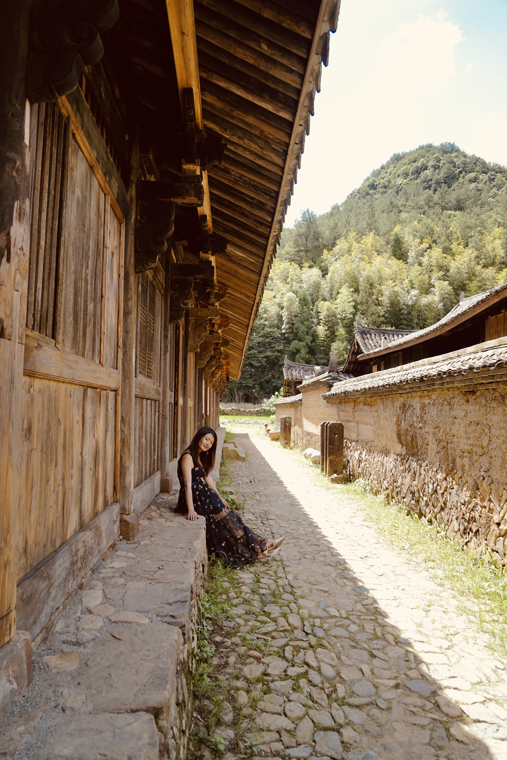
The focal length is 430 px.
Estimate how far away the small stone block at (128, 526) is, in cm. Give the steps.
Edges: (131, 512), (131, 540)
Actual size ≈ 19.9 cm
Apparent size = 540 - 512 = 28 px
Depth = focal length * actual size / apparent size = 430 * 19.9 / 28 = 305.6 cm
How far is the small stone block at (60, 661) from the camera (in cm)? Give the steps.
Edges: (42, 660), (79, 658)
Actual size ≈ 14.1 cm
Apparent size = sqrt((79 - 42)^2 + (660 - 658)^2) = 37 px
Depth = focal length * actual size / apparent size = 430 * 14.1 / 37 = 163.9 cm
